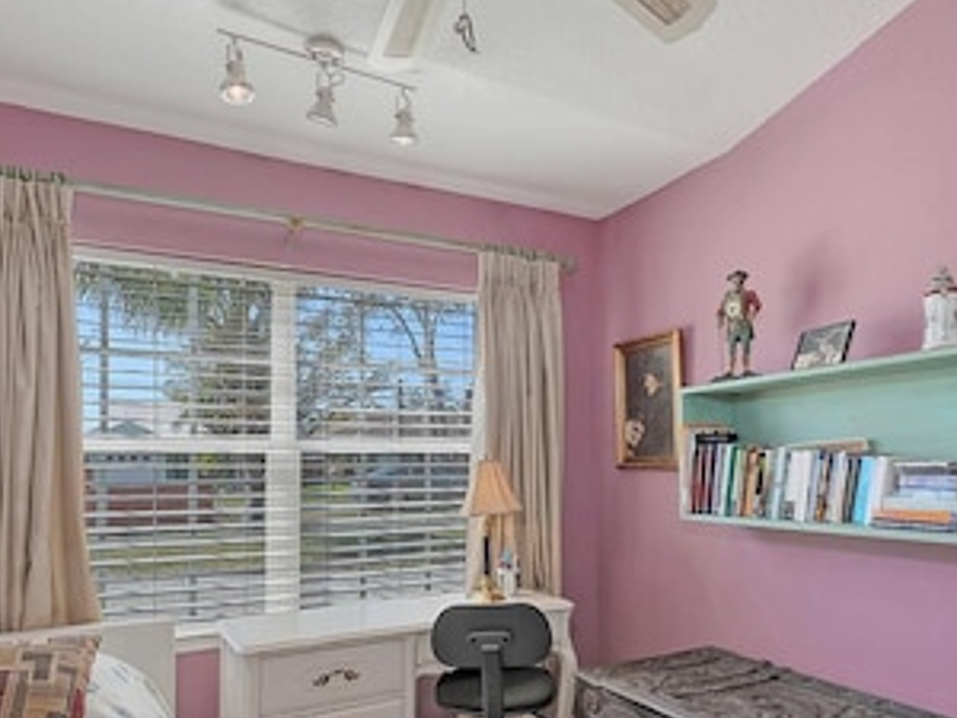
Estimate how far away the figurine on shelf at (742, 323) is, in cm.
248.8
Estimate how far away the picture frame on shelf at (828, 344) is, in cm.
223.2
